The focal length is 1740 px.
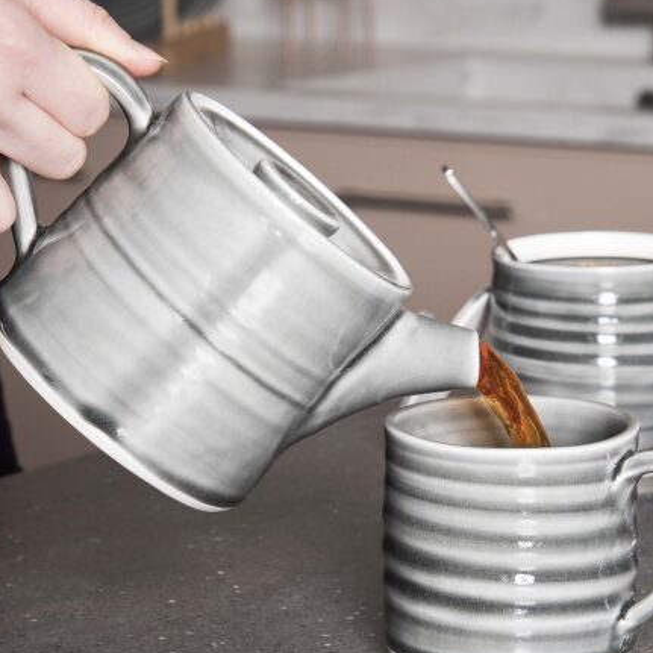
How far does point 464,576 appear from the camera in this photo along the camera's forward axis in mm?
712

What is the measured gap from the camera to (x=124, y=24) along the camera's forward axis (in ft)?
10.4

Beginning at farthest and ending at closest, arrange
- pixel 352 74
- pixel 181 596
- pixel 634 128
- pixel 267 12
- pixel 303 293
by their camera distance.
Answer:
1. pixel 267 12
2. pixel 352 74
3. pixel 634 128
4. pixel 181 596
5. pixel 303 293

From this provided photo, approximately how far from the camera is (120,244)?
0.67 metres

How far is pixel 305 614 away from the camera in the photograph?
82 cm

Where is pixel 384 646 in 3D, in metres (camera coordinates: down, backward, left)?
(0.14, -0.77, -0.03)

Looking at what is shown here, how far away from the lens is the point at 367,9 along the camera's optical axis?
10.5 ft

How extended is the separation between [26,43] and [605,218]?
5.40 ft

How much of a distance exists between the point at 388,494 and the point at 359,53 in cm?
240

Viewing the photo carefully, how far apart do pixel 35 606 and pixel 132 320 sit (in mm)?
229

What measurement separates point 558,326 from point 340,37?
7.57 ft

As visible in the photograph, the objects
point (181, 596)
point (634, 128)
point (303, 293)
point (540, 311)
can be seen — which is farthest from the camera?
point (634, 128)

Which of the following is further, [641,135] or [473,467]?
[641,135]

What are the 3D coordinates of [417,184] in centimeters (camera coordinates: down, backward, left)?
(-20, -239, -12)

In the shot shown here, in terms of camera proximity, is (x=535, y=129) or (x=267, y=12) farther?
(x=267, y=12)

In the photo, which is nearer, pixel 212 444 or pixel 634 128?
pixel 212 444

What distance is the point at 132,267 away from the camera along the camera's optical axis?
668 mm

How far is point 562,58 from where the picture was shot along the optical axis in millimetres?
2970

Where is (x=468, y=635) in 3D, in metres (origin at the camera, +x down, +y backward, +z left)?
(0.13, -0.72, -0.06)

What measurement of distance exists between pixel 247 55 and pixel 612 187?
1.02 metres

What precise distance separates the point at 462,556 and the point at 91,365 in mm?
171

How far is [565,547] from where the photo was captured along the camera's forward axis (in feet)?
2.32

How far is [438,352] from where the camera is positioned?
2.35 ft
